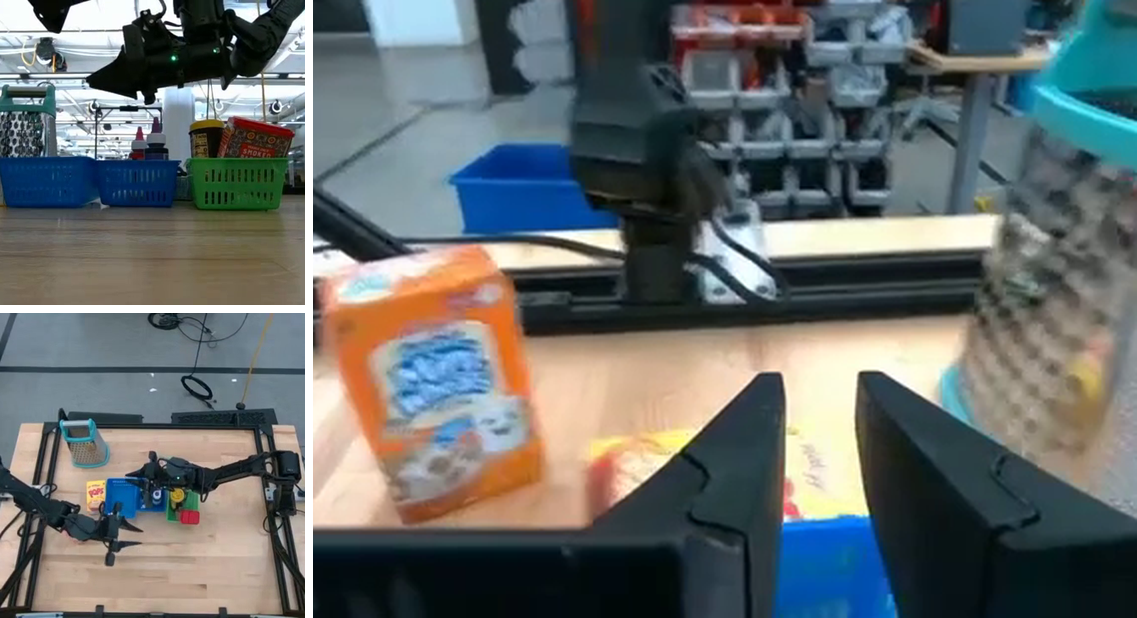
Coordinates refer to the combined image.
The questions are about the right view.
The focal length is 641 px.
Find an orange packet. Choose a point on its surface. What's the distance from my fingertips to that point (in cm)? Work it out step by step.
Where the fingertips would meet: at (817, 395), depth ≈ 10.9 cm
Orange packet: at (436, 382), depth ≈ 29.1 cm
Ahead = object depth − fingertip depth = 29.1 − 10.9 = 18.2 cm
Right of the fingertips ≈ -15.6 cm
Down from the fingertips ≈ 2.5 cm
Distance = √(ahead² + right² + down²) = √(18.2² + (-15.6)² + 2.5²) = 24.1 cm
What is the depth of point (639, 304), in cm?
46.7
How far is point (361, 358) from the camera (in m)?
0.271
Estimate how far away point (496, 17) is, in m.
3.986
